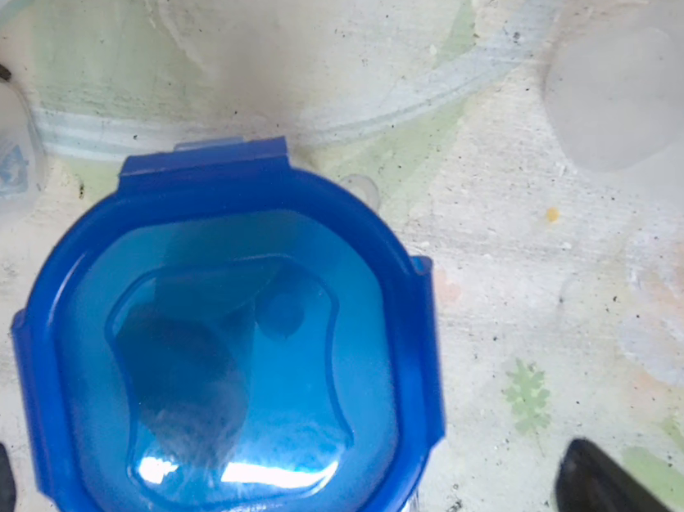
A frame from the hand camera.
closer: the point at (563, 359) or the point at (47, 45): the point at (47, 45)
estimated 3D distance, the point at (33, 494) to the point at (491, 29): 29.8cm
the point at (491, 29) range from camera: 24.5cm
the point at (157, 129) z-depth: 23.9cm
